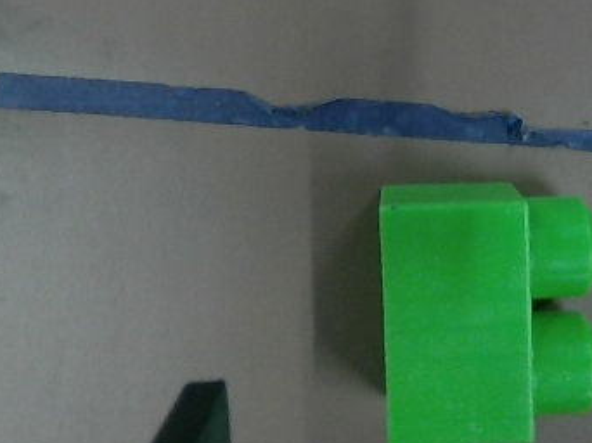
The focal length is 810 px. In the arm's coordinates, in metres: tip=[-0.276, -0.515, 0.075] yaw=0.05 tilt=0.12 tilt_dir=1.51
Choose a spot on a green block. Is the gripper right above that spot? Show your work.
Green block: at (475, 336)
Going straight down, the gripper lands at: (454, 338)
Error right in the image ≈ 0.005 m
Error up in the image ≈ 0.001 m
Image right, in the arm's axes = (cos(yaw), sin(yaw)) = (cos(0.05), sin(0.05)) = (0.999, 0.050)
Image up, in the arm's axes = (-sin(yaw), cos(yaw)) = (-0.050, 0.999)
Move = error right × image right + error up × image up = 0.005 × (0.999, 0.050) + 0.001 × (-0.050, 0.999) = (0.005, 0.001) m
Goal = tip + move = (-0.276, -0.515) + (0.005, 0.001) = (-0.271, -0.514) m
Length of the move = √(0.005² + 0.001²) = 0.005 m
Lined up (within 0.02 m)? 0.005 < 0.02, so yes
